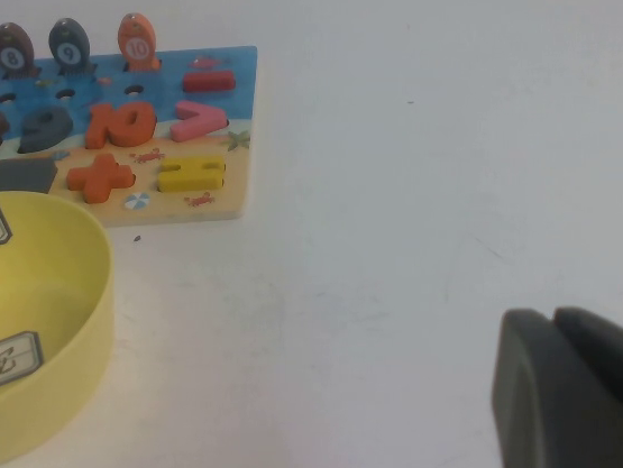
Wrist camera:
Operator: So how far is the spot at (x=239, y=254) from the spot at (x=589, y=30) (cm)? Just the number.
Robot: 30.5
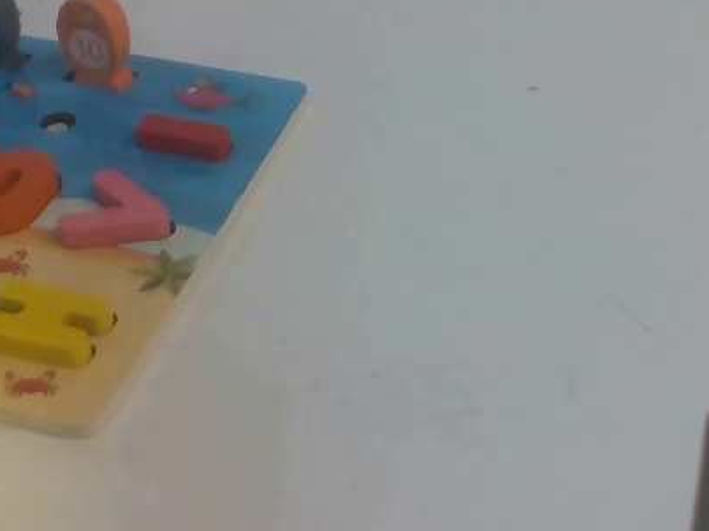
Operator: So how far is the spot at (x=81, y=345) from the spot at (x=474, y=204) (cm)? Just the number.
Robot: 14.0
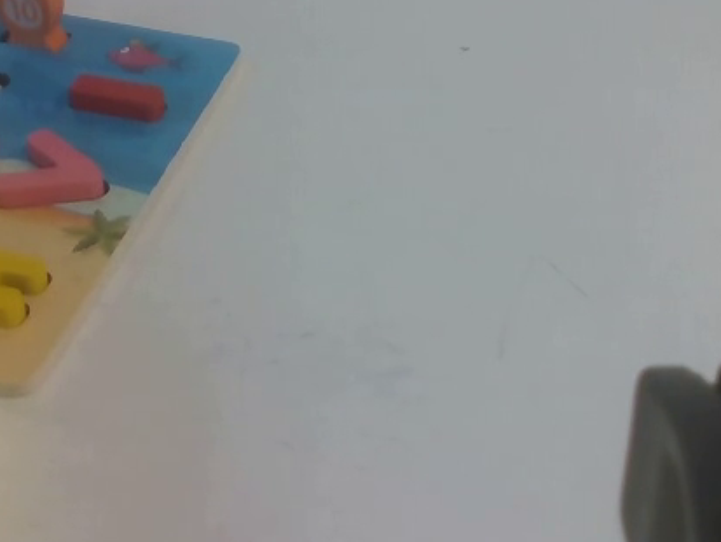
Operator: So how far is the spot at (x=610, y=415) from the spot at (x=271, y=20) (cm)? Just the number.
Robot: 23.0
